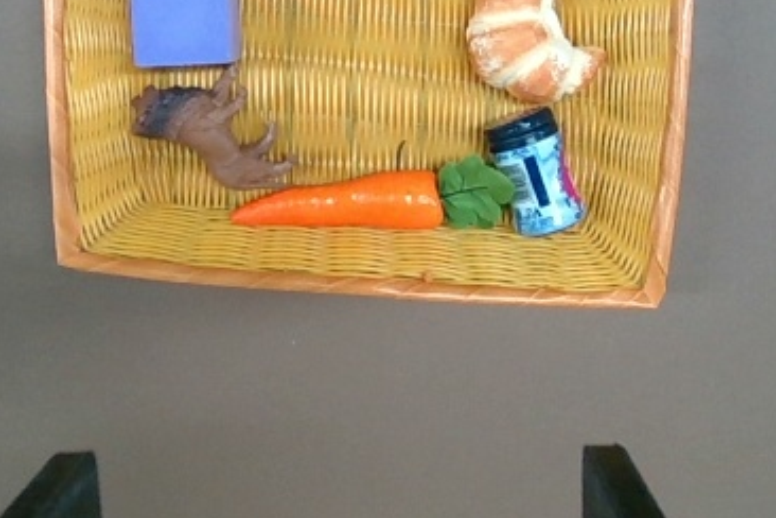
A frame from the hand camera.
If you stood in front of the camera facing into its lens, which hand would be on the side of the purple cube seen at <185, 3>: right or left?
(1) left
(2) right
2
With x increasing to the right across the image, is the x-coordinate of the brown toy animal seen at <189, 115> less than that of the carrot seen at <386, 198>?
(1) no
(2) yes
2
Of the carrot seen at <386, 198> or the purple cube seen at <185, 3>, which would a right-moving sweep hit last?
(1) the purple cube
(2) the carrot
2
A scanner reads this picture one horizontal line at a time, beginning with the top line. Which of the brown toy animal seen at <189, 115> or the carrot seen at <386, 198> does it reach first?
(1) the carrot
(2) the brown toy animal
2
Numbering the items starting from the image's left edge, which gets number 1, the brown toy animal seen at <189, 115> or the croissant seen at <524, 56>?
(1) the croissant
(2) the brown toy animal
2
